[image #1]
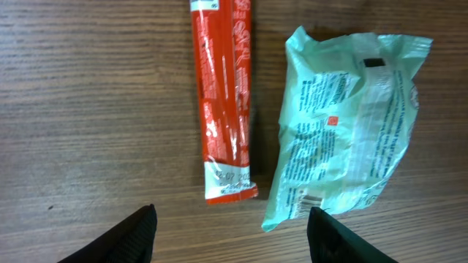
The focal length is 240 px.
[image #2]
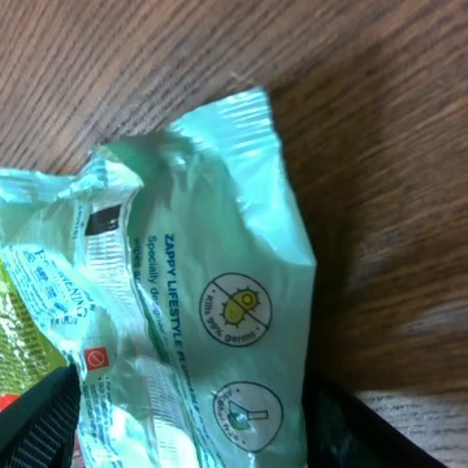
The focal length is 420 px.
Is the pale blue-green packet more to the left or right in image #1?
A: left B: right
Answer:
B
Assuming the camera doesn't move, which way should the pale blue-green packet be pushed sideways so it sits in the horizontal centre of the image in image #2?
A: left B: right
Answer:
B
